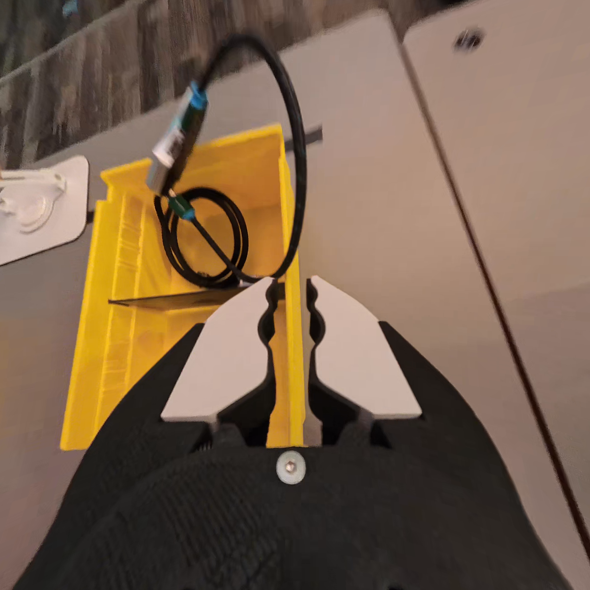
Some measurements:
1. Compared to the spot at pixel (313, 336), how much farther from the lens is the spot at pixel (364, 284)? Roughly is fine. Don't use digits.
Eighteen centimetres.
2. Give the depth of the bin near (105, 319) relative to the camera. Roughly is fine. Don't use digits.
Twenty-six centimetres.
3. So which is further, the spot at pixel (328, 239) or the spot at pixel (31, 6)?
The spot at pixel (31, 6).
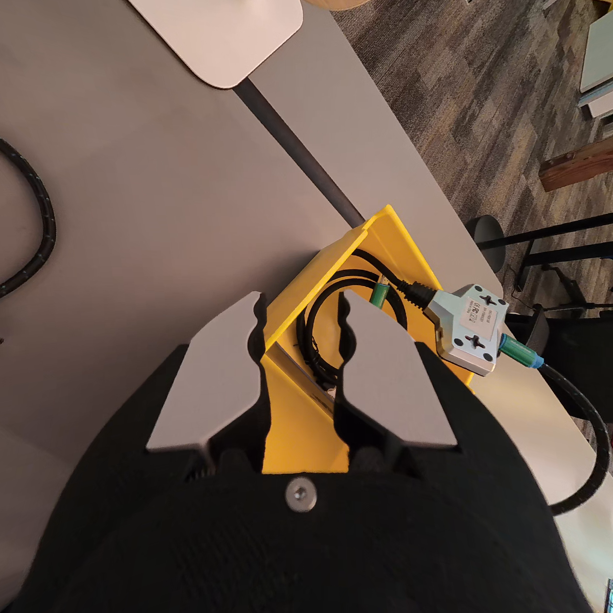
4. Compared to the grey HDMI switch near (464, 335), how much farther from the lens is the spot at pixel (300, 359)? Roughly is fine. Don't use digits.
Eight centimetres.
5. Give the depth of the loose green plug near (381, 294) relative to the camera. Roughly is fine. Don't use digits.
Twenty-six centimetres.
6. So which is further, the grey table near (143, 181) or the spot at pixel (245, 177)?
The spot at pixel (245, 177).
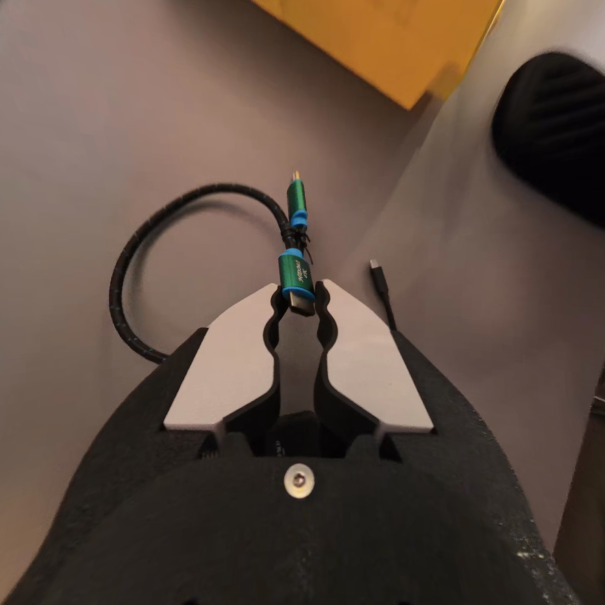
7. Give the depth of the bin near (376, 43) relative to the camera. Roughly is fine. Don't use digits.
Nineteen centimetres.
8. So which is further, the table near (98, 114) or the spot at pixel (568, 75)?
The spot at pixel (568, 75).
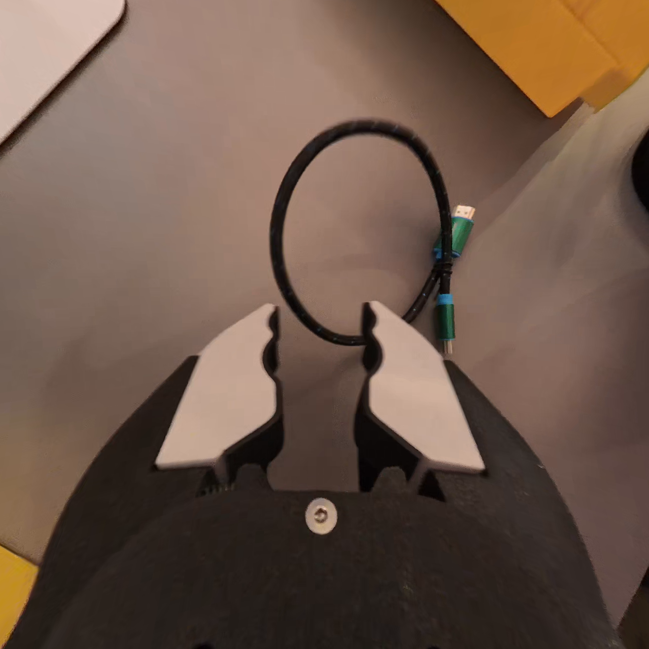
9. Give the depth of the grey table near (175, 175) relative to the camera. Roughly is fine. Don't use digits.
Nineteen centimetres.
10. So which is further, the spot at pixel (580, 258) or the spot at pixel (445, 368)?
The spot at pixel (580, 258).
